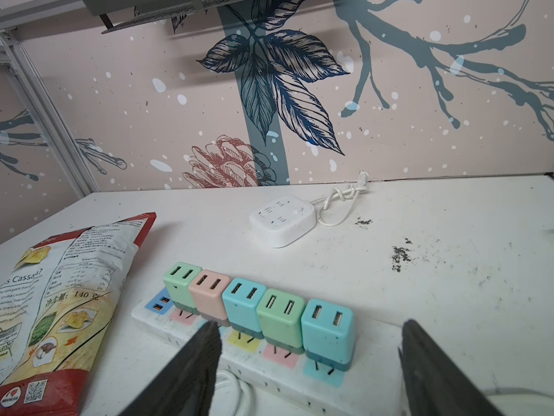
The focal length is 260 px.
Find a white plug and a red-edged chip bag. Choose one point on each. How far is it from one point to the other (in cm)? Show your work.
White plug: at (285, 217), depth: about 42.2 cm
Red-edged chip bag: at (20, 372), depth: about 25.5 cm
Gap across the image: about 28.0 cm
Depth gap = 42.2 - 25.5 = 16.7 cm
Distance = sqrt(gap across the image^2 + depth gap^2) = sqrt(28.0^2 + 16.7^2) = 32.6 cm
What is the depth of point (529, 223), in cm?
37.2
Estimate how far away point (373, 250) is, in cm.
37.5
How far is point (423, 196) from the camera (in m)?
0.475
